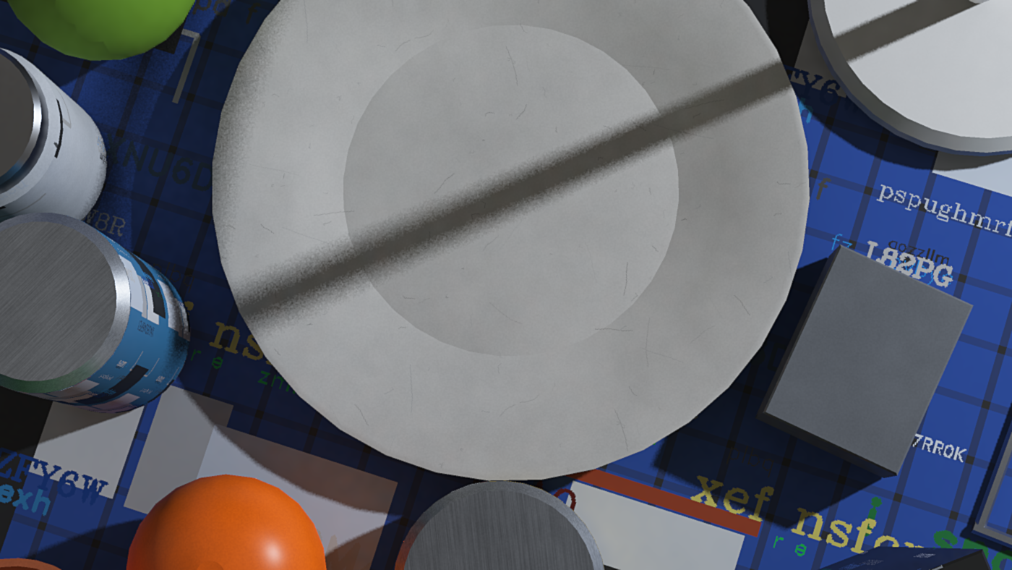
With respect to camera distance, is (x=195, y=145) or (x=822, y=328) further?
(x=195, y=145)

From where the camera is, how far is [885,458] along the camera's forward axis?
2.517 ft

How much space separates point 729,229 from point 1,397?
31.3 cm

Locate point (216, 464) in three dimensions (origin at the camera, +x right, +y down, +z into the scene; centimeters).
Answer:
(-12.1, 7.5, 80.9)

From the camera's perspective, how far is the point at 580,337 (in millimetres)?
807

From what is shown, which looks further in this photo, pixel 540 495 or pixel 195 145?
pixel 195 145

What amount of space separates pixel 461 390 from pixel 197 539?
130 millimetres

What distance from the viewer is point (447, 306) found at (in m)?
0.81

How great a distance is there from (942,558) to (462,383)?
0.25 meters

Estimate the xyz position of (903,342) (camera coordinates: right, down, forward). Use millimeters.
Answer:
(159, 23, 773)

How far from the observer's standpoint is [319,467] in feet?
2.65

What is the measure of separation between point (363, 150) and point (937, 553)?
1.003ft

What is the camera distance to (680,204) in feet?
2.67

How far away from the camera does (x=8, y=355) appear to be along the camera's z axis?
0.69m

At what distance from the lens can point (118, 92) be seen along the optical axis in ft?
2.73

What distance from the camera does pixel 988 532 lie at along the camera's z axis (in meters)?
0.79
